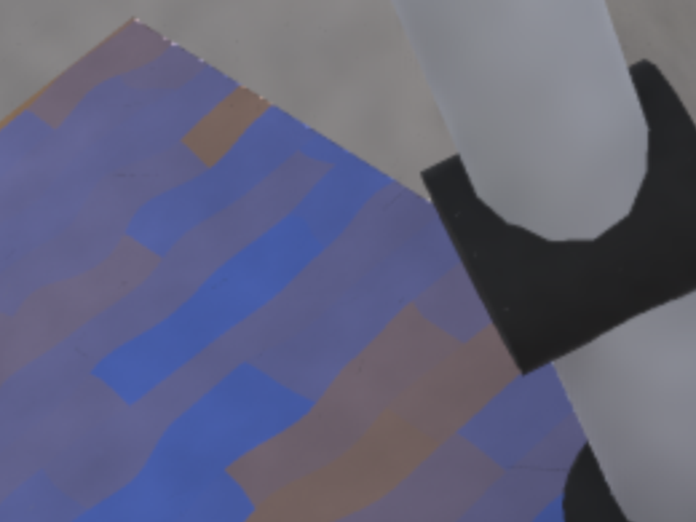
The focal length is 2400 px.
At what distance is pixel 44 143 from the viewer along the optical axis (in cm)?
126.3

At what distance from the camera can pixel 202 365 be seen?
1.091 m

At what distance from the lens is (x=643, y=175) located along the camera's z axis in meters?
0.772

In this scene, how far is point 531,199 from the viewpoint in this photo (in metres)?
0.757

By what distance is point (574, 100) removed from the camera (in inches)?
28.64

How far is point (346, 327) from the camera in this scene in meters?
1.073
